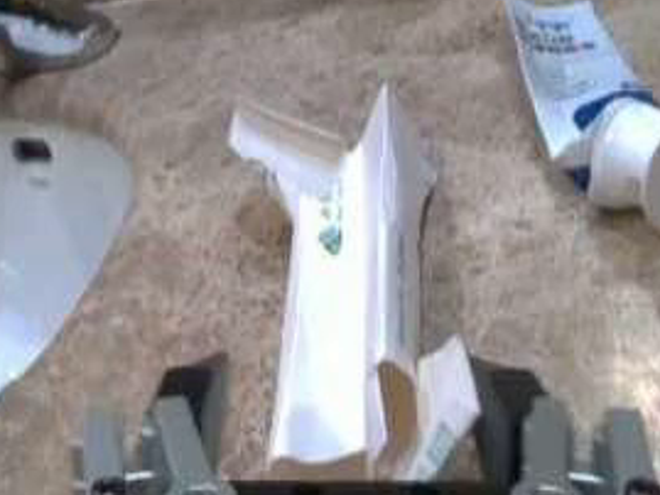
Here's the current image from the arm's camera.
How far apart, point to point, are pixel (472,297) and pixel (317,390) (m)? around 0.066 m
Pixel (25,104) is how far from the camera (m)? around 0.585 m
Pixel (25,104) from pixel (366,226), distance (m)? around 0.392 m
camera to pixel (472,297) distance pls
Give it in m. around 0.285 m
